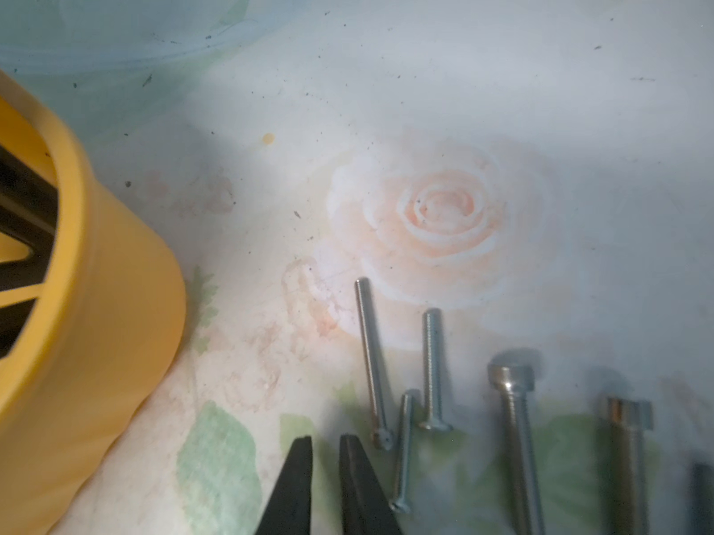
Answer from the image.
the screw seen at 383,437 lateral offset from jaws: 2.2 cm to the right
the screw seen at 383,437 z-depth: 10.2 cm
